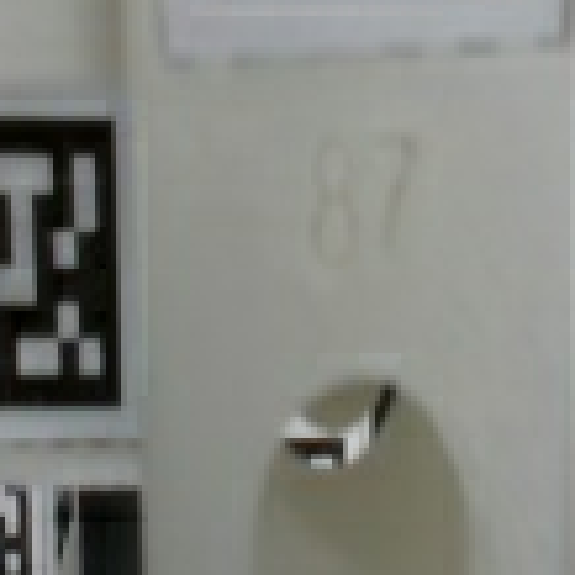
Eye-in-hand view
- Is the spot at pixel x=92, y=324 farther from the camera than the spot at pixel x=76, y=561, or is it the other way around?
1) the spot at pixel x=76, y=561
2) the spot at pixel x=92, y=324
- 1
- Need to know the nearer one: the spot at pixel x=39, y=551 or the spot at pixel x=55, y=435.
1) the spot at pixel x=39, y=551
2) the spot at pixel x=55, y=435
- 2
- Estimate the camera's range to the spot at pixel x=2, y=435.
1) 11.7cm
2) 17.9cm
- 1
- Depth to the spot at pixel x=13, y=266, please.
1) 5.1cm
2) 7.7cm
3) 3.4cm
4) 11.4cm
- 4
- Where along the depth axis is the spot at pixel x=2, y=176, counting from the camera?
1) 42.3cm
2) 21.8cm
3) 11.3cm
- 3
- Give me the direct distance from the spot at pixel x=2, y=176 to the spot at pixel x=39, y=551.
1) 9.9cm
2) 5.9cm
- 1
